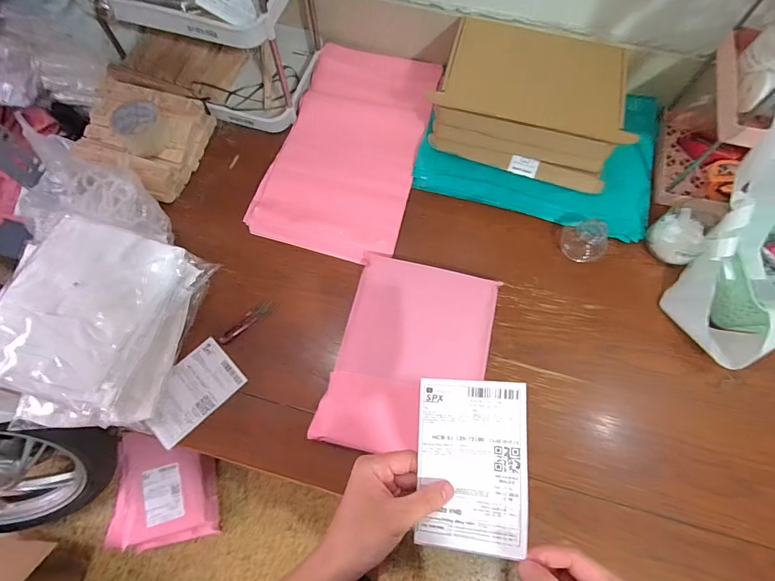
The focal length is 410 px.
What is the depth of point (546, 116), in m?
0.715
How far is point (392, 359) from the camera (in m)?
0.626
